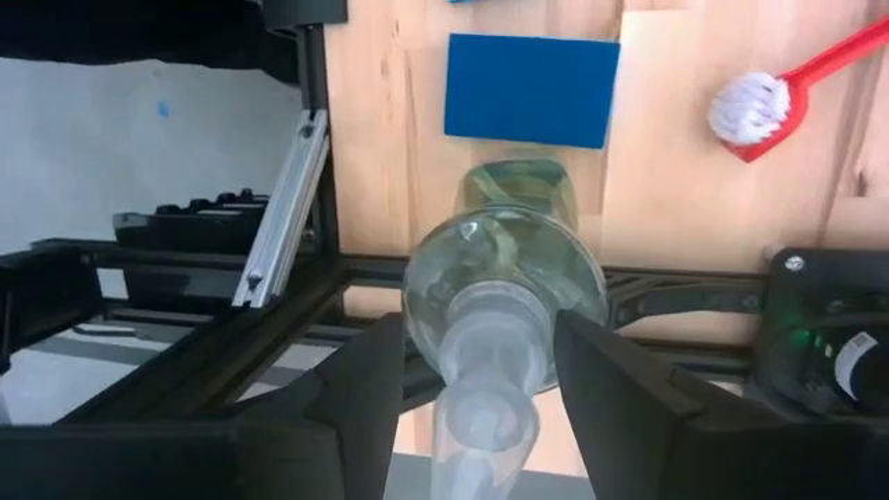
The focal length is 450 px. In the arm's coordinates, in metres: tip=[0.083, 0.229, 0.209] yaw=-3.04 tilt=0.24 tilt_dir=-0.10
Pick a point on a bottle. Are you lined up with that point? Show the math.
Bottle: at (502, 265)
Going straight down, the gripper lands at: (484, 329)
Gap right in the picture ~ 0.001 m
Gap up in the picture ~ 0.008 m
Picture right, in the arm's axes = (cos(yaw), sin(yaw)) = (cos(-3.04), sin(-3.04)) = (-0.995, -0.101)
Picture up, in the arm's axes = (-sin(yaw), cos(yaw)) = (0.101, -0.995)
Move = gap right * picture right + gap up * picture up = 0.001 * (-0.995, -0.101) + 0.008 * (0.101, -0.995) = (0.000, -0.008) m
Target = tip + move = (0.083, 0.229) + (0.000, -0.008) = (0.083, 0.221) m
Length of the move = sqrt(0.000**2 + (-0.008)**2) = 0.008 m
Lined up (within 0.02 m)? 0.008 < 0.02, so yes
